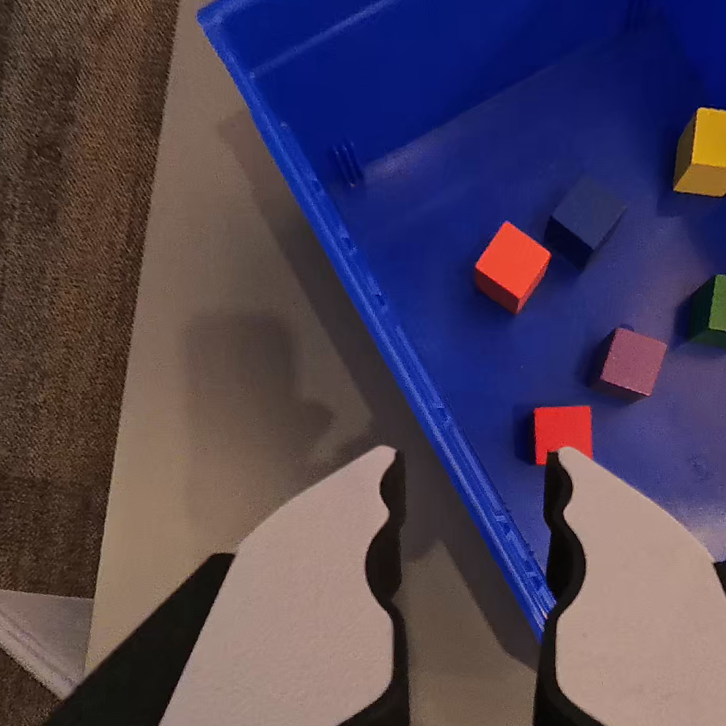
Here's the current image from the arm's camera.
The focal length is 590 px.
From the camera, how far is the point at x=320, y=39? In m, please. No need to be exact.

0.25 meters

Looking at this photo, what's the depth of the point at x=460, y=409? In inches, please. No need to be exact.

11 inches

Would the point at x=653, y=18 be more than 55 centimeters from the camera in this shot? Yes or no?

No

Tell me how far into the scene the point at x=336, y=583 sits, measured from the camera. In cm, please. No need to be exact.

9 centimeters

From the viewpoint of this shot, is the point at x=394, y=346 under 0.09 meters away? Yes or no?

No

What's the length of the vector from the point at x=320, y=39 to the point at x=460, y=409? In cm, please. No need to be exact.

15 centimeters

